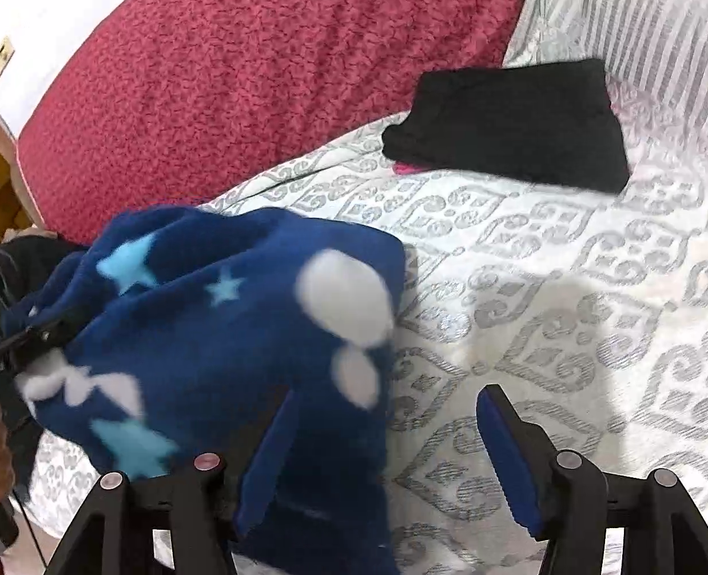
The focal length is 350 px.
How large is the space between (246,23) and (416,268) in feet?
1.439

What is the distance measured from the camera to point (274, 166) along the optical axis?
21.87 inches

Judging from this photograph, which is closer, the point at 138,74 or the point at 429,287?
the point at 429,287

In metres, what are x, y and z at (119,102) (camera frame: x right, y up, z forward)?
(-0.404, 0.311, 0.436)

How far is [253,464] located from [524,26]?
2.025 ft

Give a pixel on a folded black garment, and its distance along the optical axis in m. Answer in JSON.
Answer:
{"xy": [512, 127], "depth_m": 0.344}

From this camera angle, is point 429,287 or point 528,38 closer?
point 429,287

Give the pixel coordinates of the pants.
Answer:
(226,332)

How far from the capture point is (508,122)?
0.350 metres

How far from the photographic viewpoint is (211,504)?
0.063 m

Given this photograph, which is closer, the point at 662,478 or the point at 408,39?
the point at 662,478

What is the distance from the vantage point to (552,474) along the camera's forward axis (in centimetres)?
6.7

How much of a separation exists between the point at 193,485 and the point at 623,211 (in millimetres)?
342

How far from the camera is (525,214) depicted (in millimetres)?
289

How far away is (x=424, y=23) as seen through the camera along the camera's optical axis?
0.402 meters

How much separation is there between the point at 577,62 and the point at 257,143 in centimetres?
49.2

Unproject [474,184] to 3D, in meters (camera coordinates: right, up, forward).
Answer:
(0.124, 0.109, 0.343)

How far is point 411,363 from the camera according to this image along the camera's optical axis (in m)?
0.229

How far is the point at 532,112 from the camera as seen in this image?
0.339 metres
